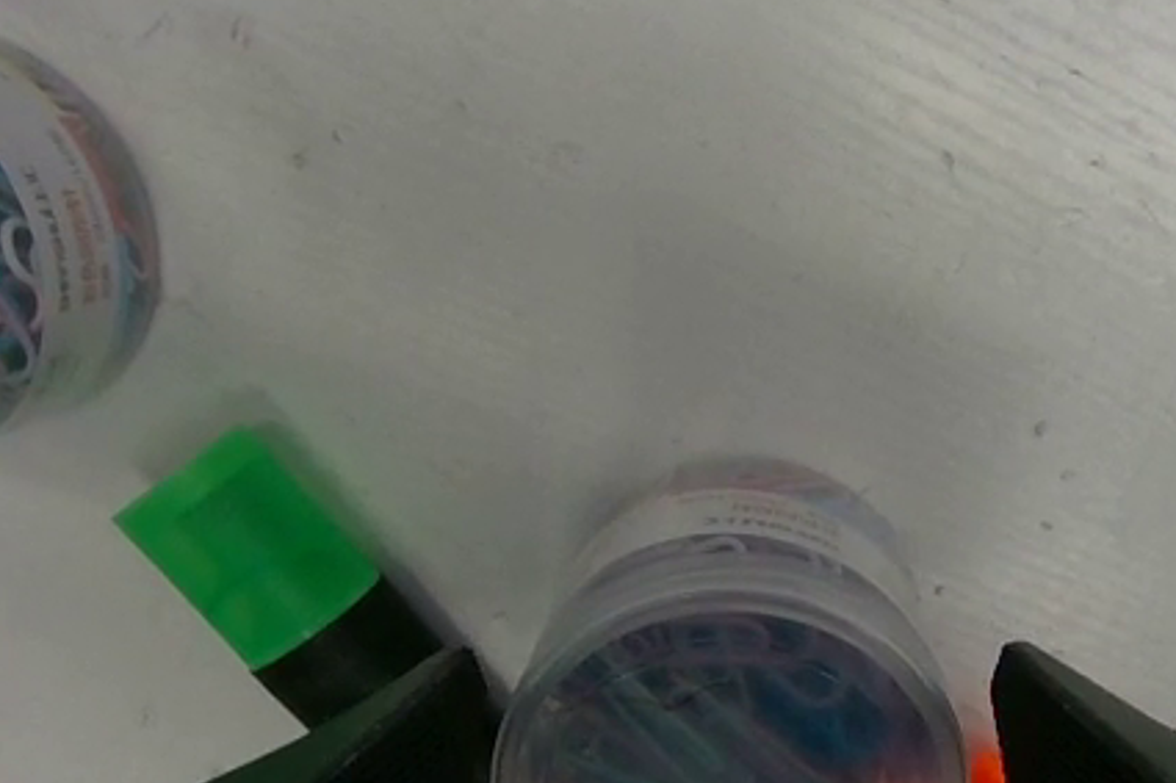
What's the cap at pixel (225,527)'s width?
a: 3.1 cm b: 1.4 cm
a
